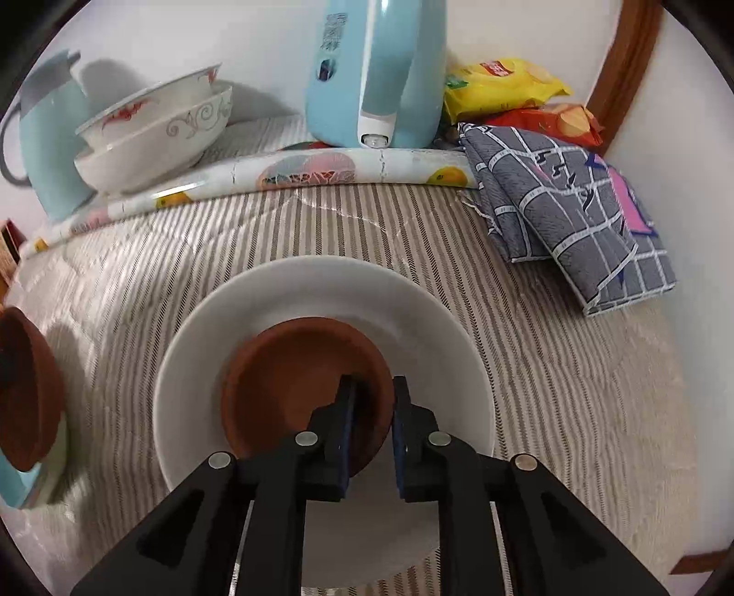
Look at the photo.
Is the surface at (338, 182) at less than 5.9 inches from the camera?
[a] Yes
[b] No
b

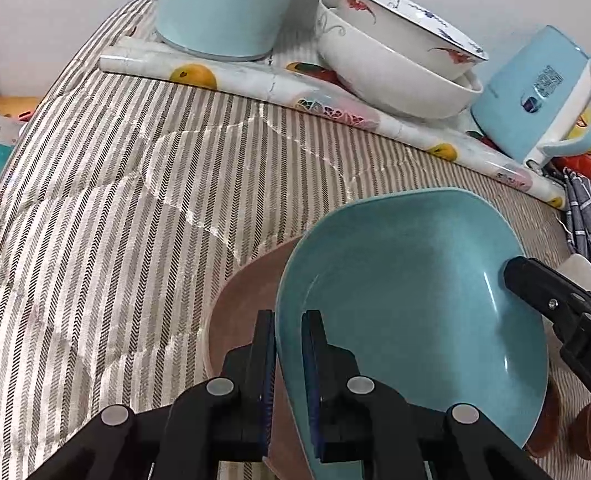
Is the surface at (473, 88) at less than 20 inches from the camera?
[a] Yes
[b] No
a

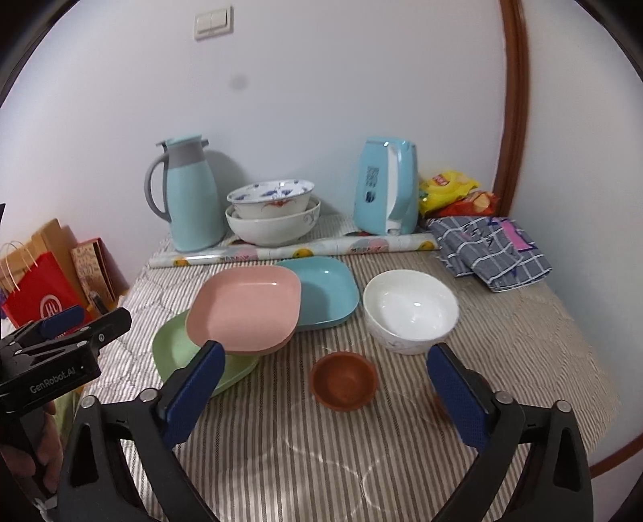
Is the surface at (345, 343) at less than 10 inches from the camera?
[a] No
[b] Yes
a

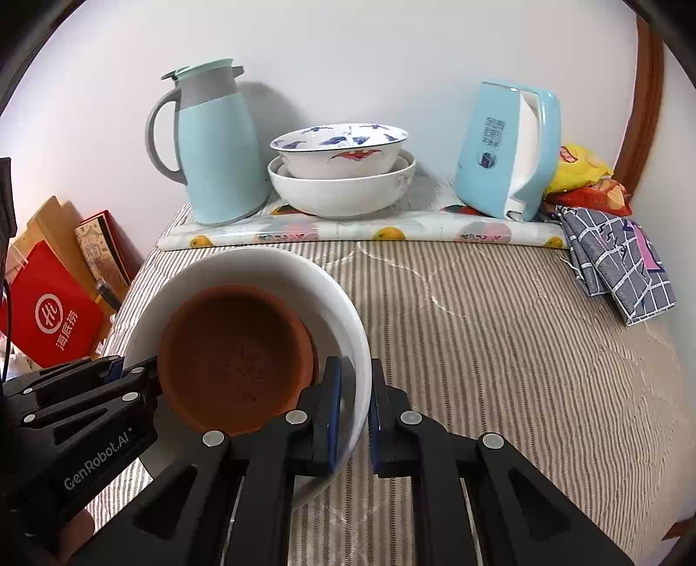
Is the surface at (351, 373) at less than 3 inches from the camera?
[a] Yes
[b] No
b

